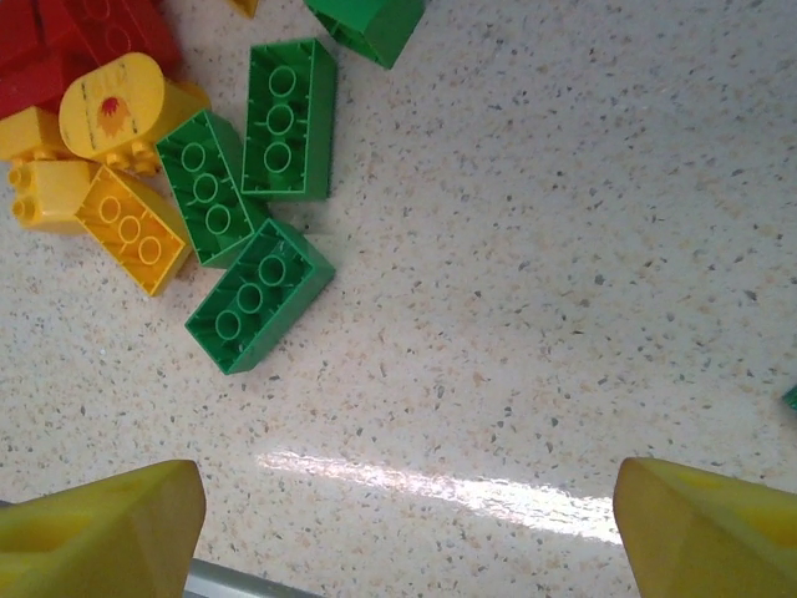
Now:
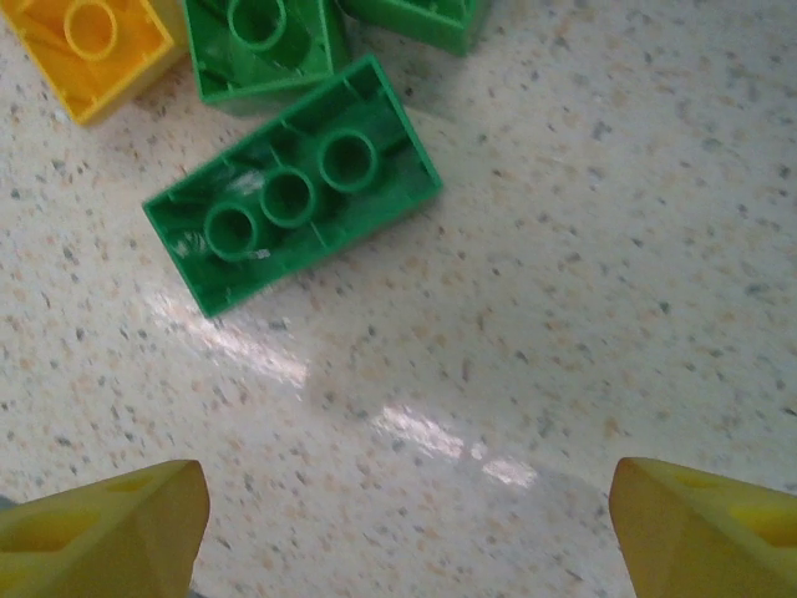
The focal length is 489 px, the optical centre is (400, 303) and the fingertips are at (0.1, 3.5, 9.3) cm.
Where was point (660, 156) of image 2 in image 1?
[441, 213]
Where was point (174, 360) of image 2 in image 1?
[225, 418]
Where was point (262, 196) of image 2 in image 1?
[238, 301]
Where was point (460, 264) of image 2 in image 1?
[359, 308]
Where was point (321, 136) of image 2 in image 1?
[260, 263]
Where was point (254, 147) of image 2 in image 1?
[230, 279]
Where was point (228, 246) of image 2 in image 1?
[229, 333]
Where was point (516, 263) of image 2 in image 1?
[388, 297]
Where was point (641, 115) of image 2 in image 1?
[424, 196]
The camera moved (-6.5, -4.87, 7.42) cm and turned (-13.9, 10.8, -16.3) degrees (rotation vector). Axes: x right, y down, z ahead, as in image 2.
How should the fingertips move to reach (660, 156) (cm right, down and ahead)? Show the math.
Match in image 1: (441, 213)
Lens distortion: small
Corrected for the turn = (441, 213) rotated by (13.9, -10.8, 16.3) degrees = (392, 87)
Shift in x = 392 - 660 = -268 px
Pixels from centre = 392 - 400 = -8 px
Depth = (focal length * move right - pixels from centre * move ahead) / shift = (489 * (-6.5) - (-8) * 7.42) / (-268) = (-3178.5 - (-59.36)) / (-268) = -3119.14 / (-268) = 11.6 cm
Right of the camera = (x - centre x) * depth / focal length = (660 - 400) * 11.6 / 489 = 6.2 cm
Down from the camera = (y - centre y) * depth / focal length = (156 - 303) * 11.6 / 489 = -3.5 cm
Offset = (right, down, depth) - fingertips = (6.2, -3.5, 11.6) - (0.1, 3.5, 9.3) = (6.1, -7.0, 2.3) cm
Would closing now pinch that exact spot? no
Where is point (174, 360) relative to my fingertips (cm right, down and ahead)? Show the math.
Match in image 1: (225, 418)
Lens distortion: small
Corrected for the turn = (225, 418) rotated by (13.9, -10.8, 16.3) degrees = (106, 232)
Shift in y = 232 - 360 = -128 px
Pixels from centre = 232 - 303 = -71 px
Depth = (focal length * move down - pixels from centre * move ahead) / shift = (489 * (-4.87) - (-71) * 7.42) / (-128) = (-2381.43 - (-526.82)) / (-128) = -1854.61 / (-128) = 14.5 cm
Right of the camera = (x - centre x) * depth / focal length = (174 - 400) * 14.5 / 489 = -6.7 cm
Down from the camera = (y - centre y) * depth / focal length = (360 - 303) * 14.5 / 489 = 1.7 cm
Offset = (right, down, depth) - fingertips = (-6.7, 1.7, 14.5) - (0.1, 3.5, 9.3) = (-6.8, -1.8, 5.2) cm
Would closing now pinch that exact spot? no
